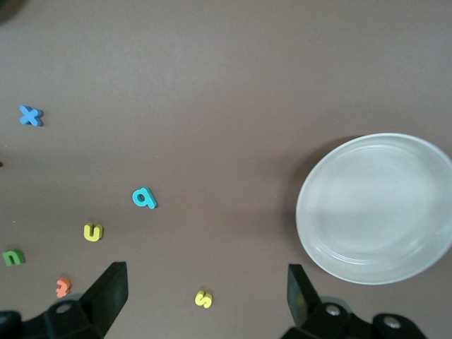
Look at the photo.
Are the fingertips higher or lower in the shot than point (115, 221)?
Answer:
In the shot, the fingertips appear lower than point (115, 221).
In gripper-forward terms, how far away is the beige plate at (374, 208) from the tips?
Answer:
Moving straight along its axis, the tool tip reaches the level of the beige plate at (374, 208) after 18.8 cm.
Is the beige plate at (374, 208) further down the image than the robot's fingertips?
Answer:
No.
